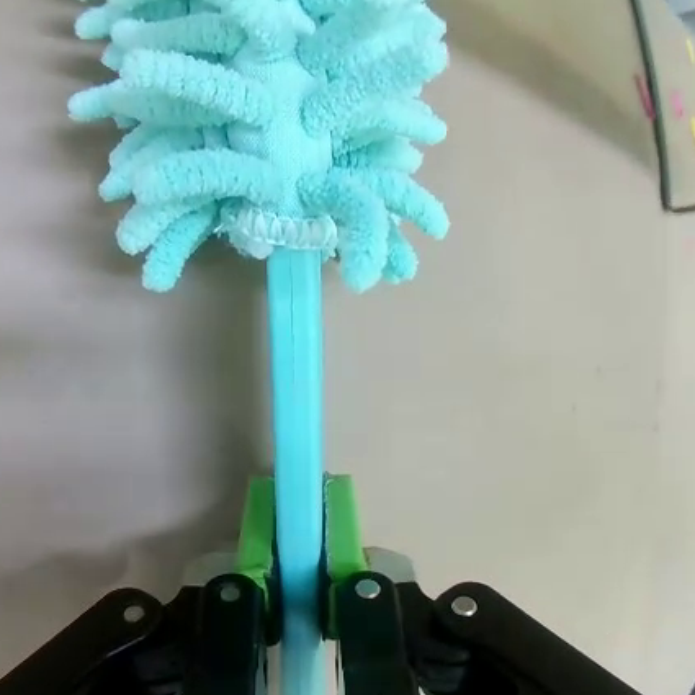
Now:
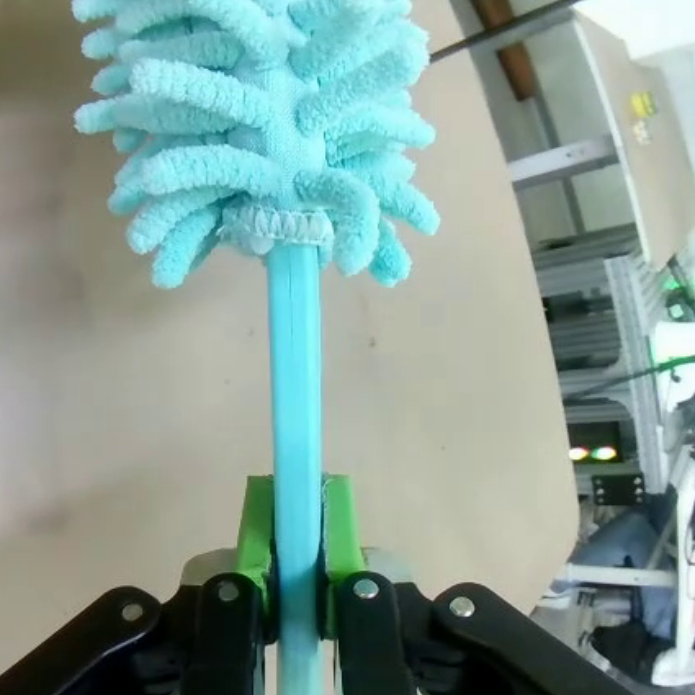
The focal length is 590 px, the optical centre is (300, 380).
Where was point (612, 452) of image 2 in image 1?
hidden
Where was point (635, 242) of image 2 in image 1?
out of view
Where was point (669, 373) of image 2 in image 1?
out of view
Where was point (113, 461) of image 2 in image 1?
[474, 428]
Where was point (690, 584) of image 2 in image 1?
out of view
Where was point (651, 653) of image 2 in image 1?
out of view
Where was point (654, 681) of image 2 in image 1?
out of view
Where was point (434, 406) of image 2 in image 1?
[666, 506]
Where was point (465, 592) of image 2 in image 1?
on the gripper
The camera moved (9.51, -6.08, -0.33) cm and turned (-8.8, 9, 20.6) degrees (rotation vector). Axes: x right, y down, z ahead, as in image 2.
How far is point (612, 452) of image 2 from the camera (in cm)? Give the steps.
Match in image 1: hidden, so can't triangulate
Depth ≈ 134.7 cm
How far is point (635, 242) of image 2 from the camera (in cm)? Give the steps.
Match in image 1: out of view, so can't triangulate
Depth ≈ 114.5 cm
